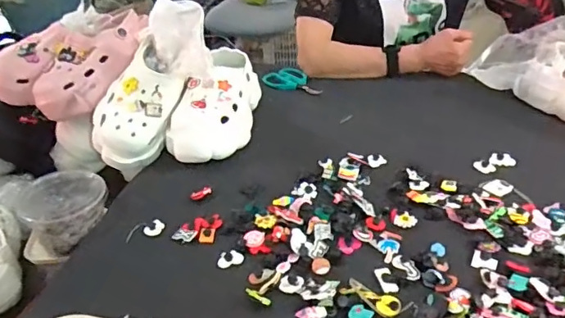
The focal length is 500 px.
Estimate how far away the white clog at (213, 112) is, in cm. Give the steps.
Edge pixels: (243, 52), (185, 163)
Physical span ~ 21.0 cm
Apparent span = sqrt((243 - 185)**2 + (163 - 52)**2) = 125 px
Depth = focal length * physical span / apparent span = 500 * 21.0 / 125 = 84.0 cm
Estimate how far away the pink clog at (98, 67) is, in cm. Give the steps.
Edge pixels: (43, 114), (147, 15)
Physical span ~ 24.9 cm
Apparent span = sqrt((147 - 43)**2 + (114 - 15)**2) = 144 px
Depth = focal length * physical span / apparent span = 500 * 24.9 / 144 = 86.5 cm
